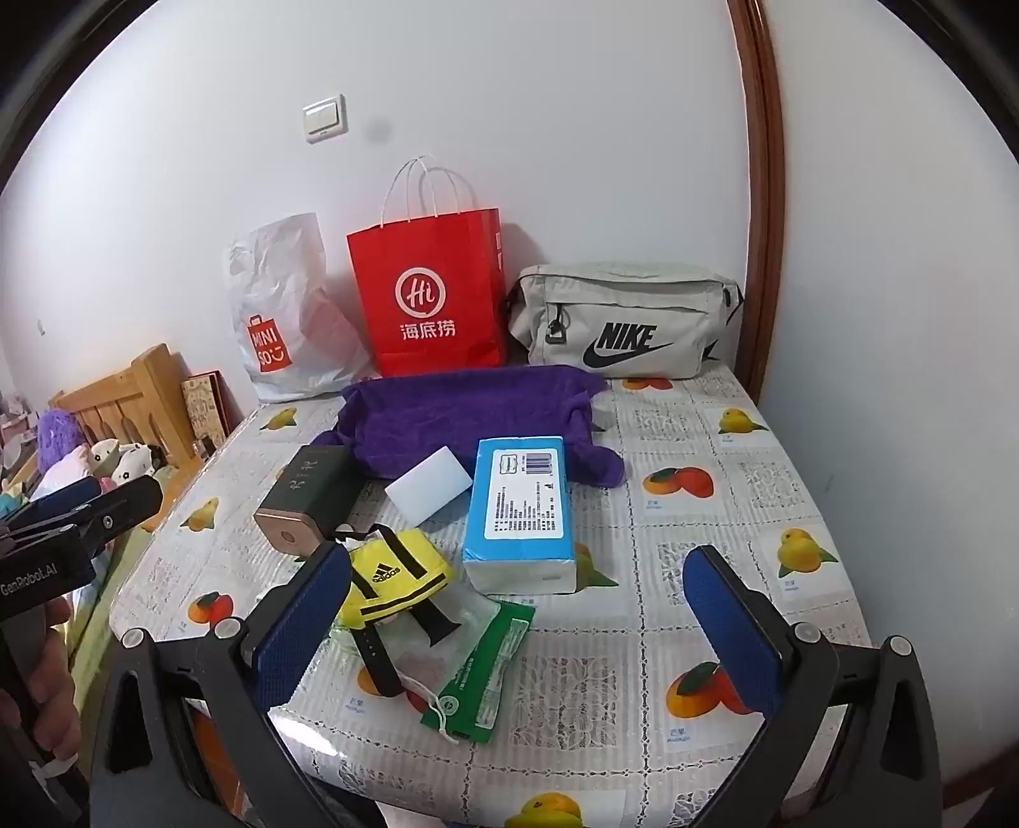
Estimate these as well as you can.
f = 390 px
How long is it, the white sponge at [437, 478]?
[A] 0.16 m
[B] 0.08 m
Answer: [B] 0.08 m
gripper aperture needed for the white sponge at [437, 478]?
[A] 0.07 m
[B] 0.11 m
[C] 0.16 m
[D] 0.05 m
Answer: [D] 0.05 m
What's the camera depth reading for the white sponge at [437, 478]?
[A] 0.40 m
[B] 0.71 m
[C] 0.22 m
[D] 1.28 m
Answer: [A] 0.40 m
Compare the depth of the green packet at [469, 702] and the red paper bag at [430, 277]. Which is farther?
[A] the green packet
[B] the red paper bag
Answer: [B] the red paper bag
